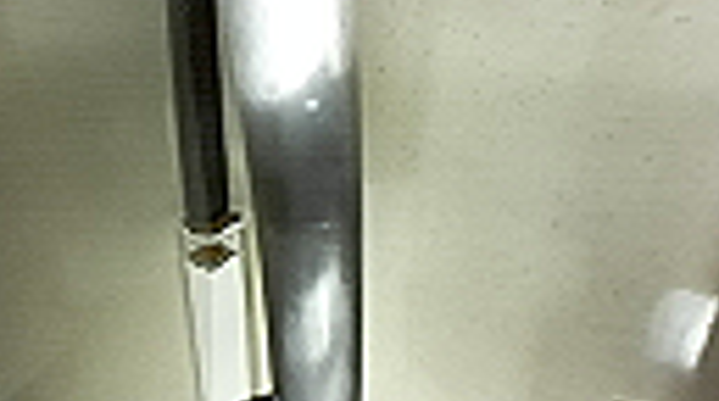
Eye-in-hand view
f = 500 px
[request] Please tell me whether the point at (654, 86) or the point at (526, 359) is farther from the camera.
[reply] The point at (526, 359), by depth.
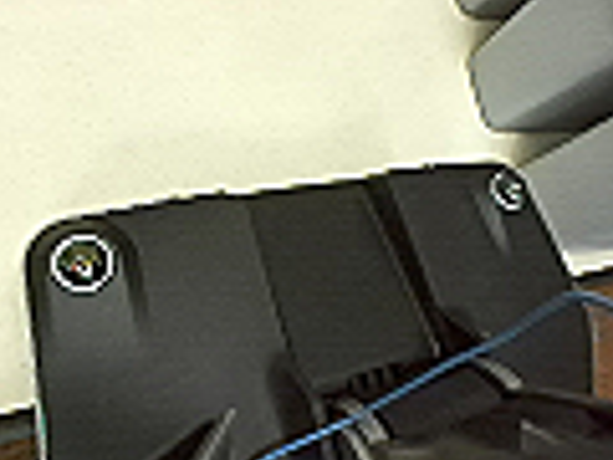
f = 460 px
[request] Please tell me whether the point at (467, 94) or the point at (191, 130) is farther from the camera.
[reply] The point at (467, 94), by depth.
